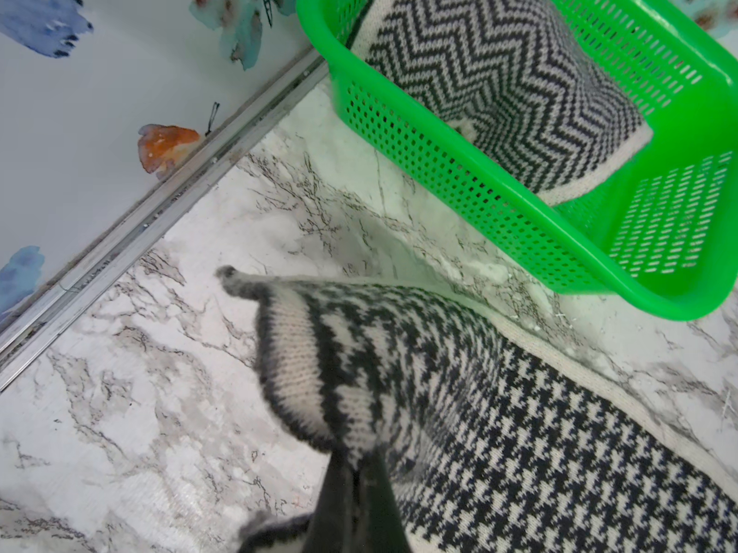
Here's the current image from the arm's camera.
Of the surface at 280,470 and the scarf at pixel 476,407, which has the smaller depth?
The surface at 280,470.
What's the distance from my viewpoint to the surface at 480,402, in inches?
Approx. 10.8 inches.
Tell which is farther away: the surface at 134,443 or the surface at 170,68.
The surface at 170,68.
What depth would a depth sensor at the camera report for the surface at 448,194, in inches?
Approx. 10.7 inches.
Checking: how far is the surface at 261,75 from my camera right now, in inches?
Approx. 12.4 inches.
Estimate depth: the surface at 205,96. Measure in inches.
Approx. 11.5 inches.
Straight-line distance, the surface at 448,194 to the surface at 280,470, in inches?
Approx. 9.7 inches.
